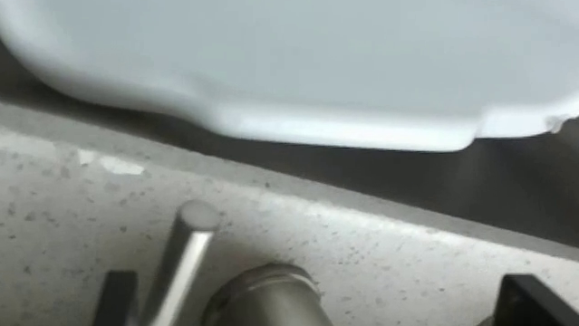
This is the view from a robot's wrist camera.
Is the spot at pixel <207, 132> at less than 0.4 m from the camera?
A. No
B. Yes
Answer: B.
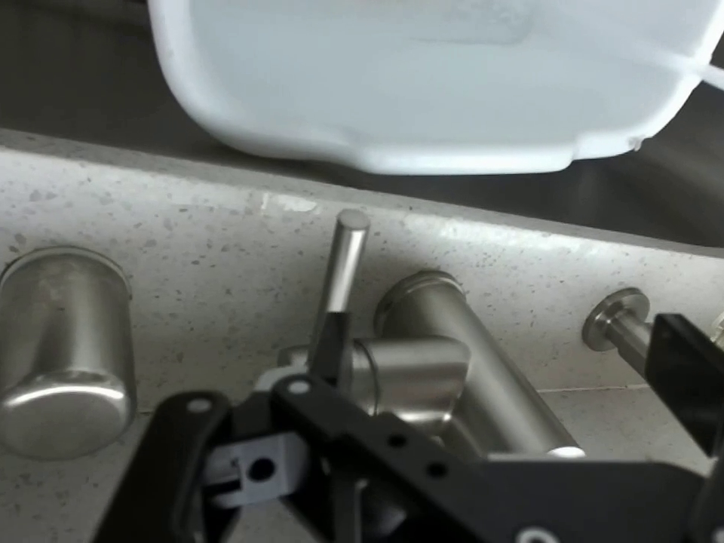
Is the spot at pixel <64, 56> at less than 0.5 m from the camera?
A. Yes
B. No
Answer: A.
